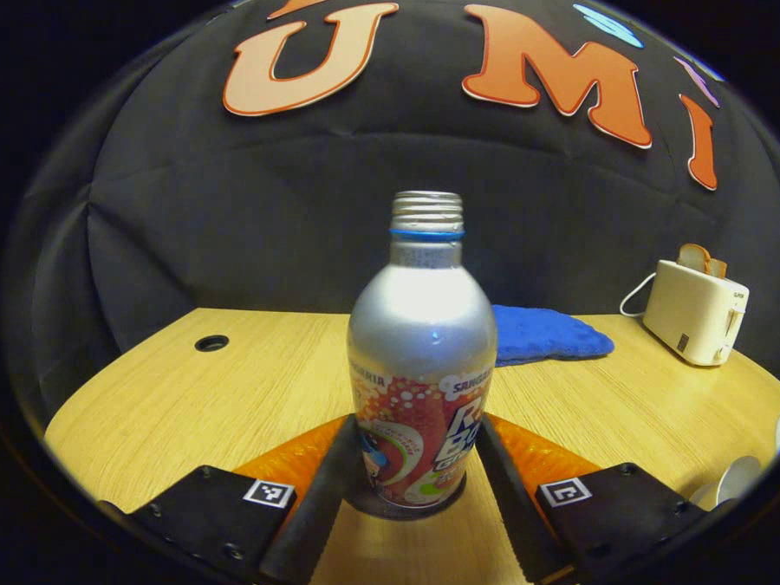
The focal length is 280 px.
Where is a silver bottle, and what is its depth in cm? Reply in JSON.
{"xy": [421, 337], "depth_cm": 8.3}
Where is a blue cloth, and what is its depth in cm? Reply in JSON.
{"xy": [540, 334], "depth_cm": 32.5}
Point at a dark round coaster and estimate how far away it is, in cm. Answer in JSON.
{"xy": [363, 497], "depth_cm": 13.6}
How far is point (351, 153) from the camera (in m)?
0.332
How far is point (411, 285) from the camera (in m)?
0.088
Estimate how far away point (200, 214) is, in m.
0.365
